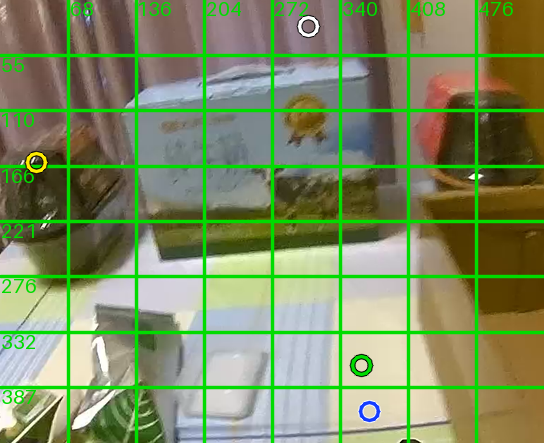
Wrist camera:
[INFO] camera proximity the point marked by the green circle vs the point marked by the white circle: the point marked by the green circle
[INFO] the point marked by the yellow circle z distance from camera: 0.570 m
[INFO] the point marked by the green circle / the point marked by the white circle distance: 1.204 m
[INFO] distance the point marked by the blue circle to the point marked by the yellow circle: 0.450 m
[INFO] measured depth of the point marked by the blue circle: 0.391 m
